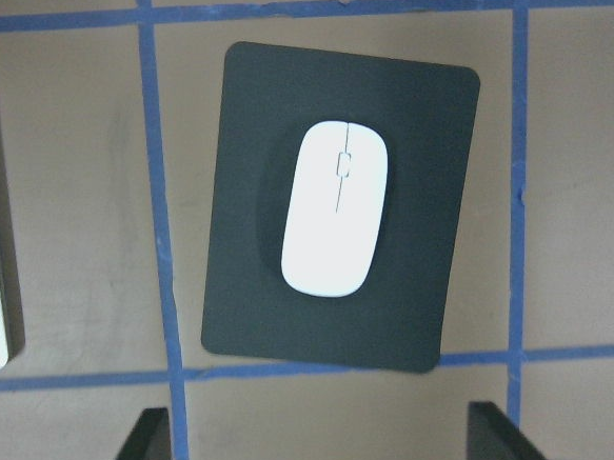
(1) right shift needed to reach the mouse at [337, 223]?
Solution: yes
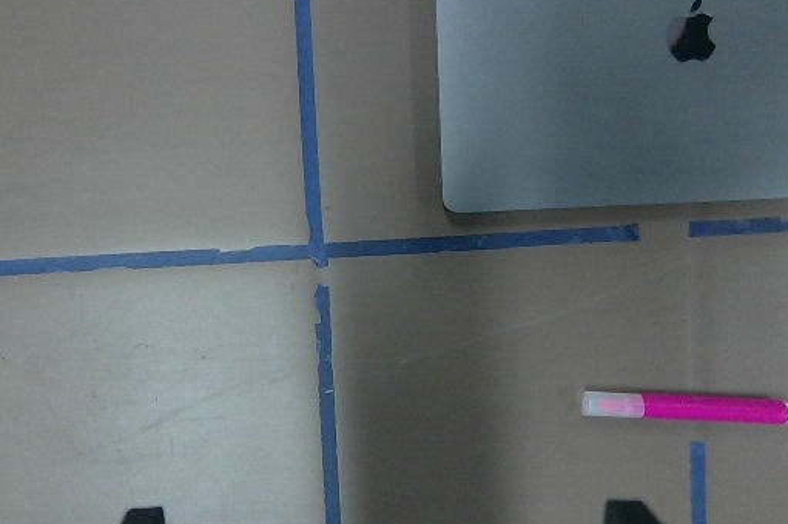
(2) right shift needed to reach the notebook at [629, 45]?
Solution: yes
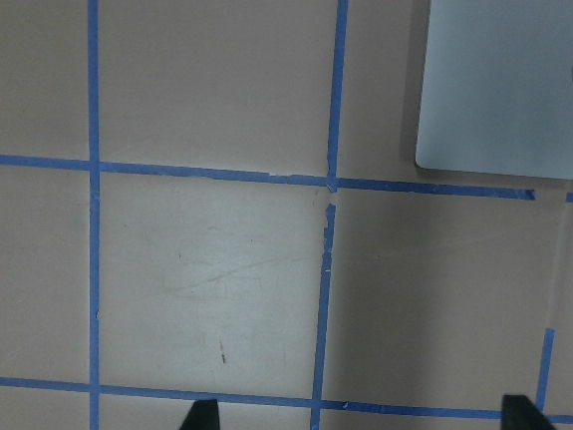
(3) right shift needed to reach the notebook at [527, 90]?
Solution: yes
